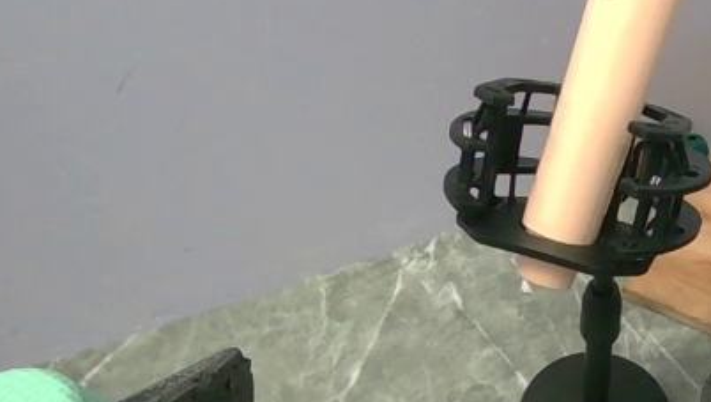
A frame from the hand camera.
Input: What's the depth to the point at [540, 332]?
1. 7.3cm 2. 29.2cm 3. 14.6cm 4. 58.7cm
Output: 4
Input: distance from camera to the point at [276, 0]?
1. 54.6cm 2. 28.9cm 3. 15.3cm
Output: 1
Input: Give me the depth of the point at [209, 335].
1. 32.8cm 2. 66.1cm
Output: 2
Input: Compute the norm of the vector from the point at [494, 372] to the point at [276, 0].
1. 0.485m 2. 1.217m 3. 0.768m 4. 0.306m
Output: 4
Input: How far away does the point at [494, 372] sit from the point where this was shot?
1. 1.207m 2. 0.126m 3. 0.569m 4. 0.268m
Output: 3
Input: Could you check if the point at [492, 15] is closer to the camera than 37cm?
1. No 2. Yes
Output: 1
